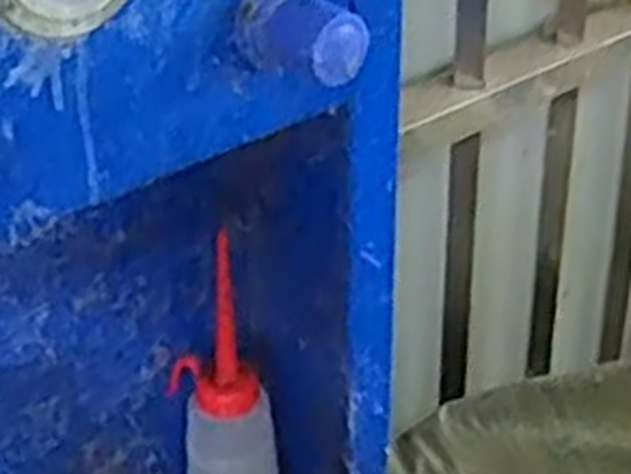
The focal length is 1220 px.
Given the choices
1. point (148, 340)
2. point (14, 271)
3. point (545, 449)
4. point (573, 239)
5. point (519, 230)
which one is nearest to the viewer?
point (14, 271)

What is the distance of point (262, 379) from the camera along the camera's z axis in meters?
0.665

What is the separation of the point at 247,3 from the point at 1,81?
95mm

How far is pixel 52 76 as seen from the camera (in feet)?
1.294

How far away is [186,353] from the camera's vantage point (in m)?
0.638

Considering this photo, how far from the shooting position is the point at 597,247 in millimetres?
1008

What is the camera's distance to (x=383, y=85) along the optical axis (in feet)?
1.659

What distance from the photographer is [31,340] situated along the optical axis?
0.577m

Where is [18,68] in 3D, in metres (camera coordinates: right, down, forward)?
(-0.093, -0.053, 0.385)

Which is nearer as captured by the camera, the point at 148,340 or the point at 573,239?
the point at 148,340

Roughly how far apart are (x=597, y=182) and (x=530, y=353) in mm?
152

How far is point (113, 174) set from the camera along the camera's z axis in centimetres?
42.8

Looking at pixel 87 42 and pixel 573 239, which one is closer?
pixel 87 42

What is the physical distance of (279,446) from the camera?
0.679 m

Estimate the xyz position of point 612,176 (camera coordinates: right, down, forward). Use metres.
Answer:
(0.240, -0.048, 0.970)

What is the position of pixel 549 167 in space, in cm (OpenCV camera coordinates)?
(17.0, -5.0, 87.4)

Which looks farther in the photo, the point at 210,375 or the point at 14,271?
the point at 210,375

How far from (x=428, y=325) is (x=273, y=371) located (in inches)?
9.57

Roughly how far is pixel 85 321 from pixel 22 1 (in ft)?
0.822

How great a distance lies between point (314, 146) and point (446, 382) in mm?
313

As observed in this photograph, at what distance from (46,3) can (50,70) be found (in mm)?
25

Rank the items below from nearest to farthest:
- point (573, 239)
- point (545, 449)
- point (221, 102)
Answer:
point (221, 102) < point (545, 449) < point (573, 239)

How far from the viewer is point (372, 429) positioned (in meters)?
0.605
